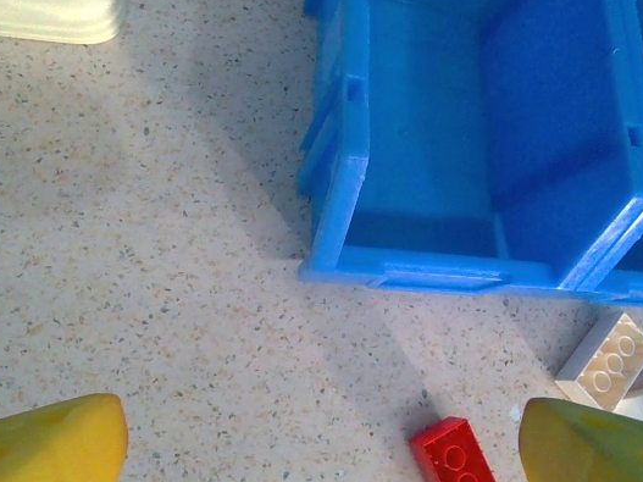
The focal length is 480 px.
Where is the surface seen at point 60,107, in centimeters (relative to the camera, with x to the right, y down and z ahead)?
(-15.5, -7.9, 27.8)

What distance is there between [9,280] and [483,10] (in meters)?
0.364

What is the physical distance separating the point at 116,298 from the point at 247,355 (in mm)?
79

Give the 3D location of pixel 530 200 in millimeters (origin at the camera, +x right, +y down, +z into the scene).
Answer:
(130, -25, 297)

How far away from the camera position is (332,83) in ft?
0.704

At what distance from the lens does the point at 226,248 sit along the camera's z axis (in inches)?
11.07

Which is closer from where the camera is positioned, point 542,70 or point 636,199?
point 636,199

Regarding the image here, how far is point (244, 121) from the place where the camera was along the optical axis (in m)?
0.305

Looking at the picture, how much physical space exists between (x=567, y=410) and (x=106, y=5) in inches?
11.82

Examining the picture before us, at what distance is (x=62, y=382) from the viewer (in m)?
0.242

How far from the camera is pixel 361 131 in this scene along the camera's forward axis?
0.646ft

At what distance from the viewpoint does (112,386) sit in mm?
247

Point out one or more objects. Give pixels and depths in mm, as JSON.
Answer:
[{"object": "white brick", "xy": [607, 360], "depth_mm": 302}, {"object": "red brick", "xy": [463, 480], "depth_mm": 262}]

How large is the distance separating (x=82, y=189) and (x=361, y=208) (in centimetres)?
16.8

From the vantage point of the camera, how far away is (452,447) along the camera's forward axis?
0.860 feet

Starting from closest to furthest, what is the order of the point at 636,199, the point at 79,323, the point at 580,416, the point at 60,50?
the point at 580,416 < the point at 636,199 < the point at 79,323 < the point at 60,50

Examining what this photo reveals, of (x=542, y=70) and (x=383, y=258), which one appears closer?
(x=383, y=258)

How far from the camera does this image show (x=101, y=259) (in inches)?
10.33
